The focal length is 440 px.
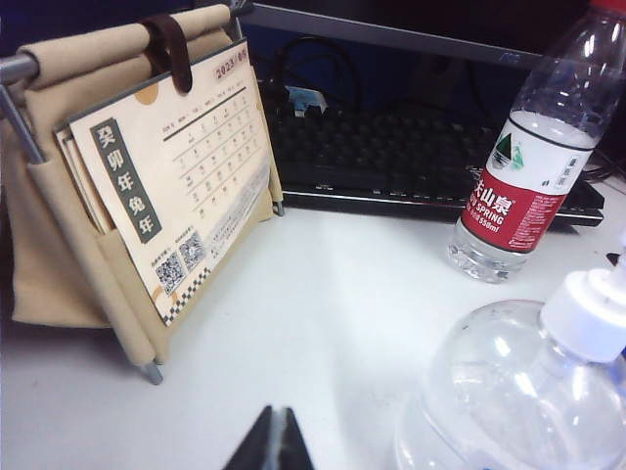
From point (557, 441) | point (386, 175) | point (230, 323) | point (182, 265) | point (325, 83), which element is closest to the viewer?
point (557, 441)

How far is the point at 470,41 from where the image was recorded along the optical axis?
41.8 cm

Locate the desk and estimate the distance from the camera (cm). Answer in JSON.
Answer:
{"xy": [324, 314], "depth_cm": 30.0}

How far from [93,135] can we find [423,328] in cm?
23.3

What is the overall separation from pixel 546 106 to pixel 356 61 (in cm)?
31.1

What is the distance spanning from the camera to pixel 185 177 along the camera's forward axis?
0.809 feet

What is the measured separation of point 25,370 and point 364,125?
35.5 cm

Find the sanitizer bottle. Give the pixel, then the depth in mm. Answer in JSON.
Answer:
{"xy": [509, 401], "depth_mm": 173}

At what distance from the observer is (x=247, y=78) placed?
0.306m

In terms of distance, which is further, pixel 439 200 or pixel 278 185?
pixel 439 200

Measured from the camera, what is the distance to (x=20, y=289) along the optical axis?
19.2cm

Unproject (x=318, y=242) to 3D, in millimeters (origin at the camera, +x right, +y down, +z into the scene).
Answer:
(-2, 5, 363)

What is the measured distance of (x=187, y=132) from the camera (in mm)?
246

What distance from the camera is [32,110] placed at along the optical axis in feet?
0.544

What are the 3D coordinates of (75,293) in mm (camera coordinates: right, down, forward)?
(-108, 25, 196)

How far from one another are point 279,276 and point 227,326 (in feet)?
0.197

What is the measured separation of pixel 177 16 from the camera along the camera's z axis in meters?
0.240

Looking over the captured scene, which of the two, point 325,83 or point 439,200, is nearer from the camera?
point 439,200

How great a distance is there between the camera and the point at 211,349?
10.17 inches
